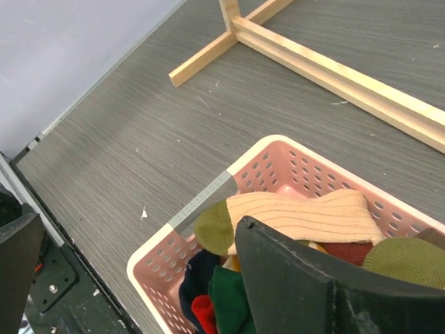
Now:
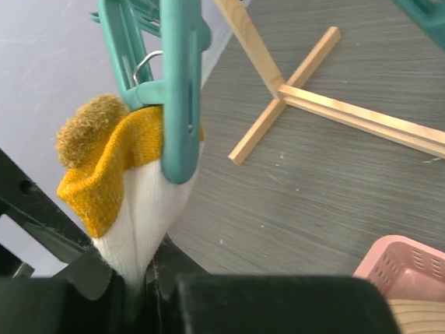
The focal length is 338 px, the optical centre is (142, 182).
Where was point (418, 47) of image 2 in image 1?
[364, 10]
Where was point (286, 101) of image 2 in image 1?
[237, 36]
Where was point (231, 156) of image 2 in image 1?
[170, 75]
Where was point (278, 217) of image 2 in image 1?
[194, 134]
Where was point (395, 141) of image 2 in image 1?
[316, 82]
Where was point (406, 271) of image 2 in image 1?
[285, 188]
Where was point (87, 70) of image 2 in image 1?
out of view
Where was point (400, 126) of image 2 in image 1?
[321, 62]
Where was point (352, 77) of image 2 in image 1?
[301, 27]
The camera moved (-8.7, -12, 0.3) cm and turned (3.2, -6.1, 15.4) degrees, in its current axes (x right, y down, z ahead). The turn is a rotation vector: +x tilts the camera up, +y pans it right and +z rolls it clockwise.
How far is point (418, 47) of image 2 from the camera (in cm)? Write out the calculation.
Match in image 1: (364, 10)
Lens distortion: too large to triangulate
Depth ≈ 46.4 cm
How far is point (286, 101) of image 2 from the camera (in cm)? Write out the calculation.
Match in image 1: (237, 36)
Lens distortion: small
With the camera's turn undone = (237, 36) rotated by (-3.2, 6.1, -15.4) degrees = (233, 29)
Shift in y = 29 − 101 = -72 px
Pixels from centre = 29 − 182 = -153 px
Depth = (focal length × move down − pixels from centre × move ahead) / shift = (338 × (-12) − (-153) × 0.3) / (-72) = (-4056 − (-45.9)) / (-72) = -4010.1 / (-72) = 55.7 cm
